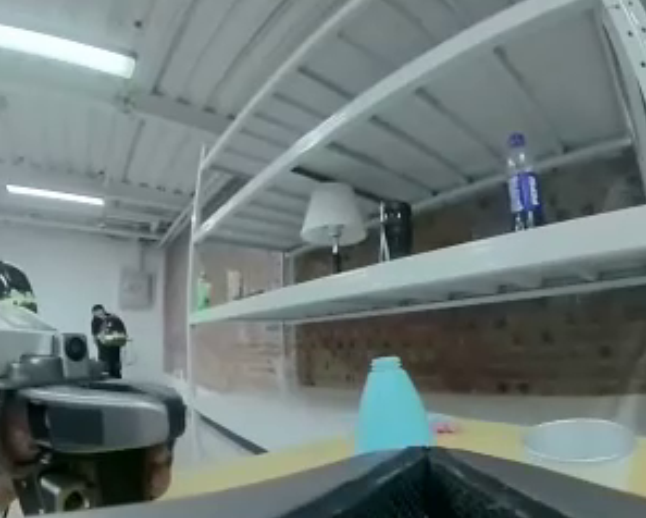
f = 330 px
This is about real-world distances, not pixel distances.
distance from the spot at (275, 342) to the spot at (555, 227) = 2.16 m
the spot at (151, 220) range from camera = 5.33 m
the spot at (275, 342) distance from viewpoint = 2.32 m
